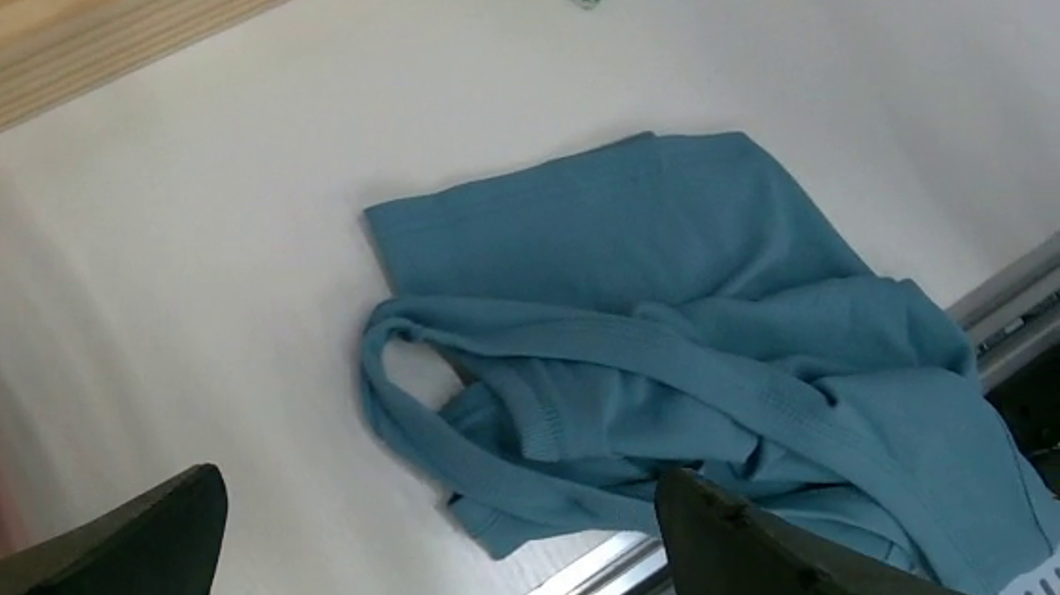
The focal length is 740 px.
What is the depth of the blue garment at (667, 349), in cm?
35.3
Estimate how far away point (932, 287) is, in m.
0.390
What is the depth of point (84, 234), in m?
0.345
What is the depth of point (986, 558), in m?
0.348
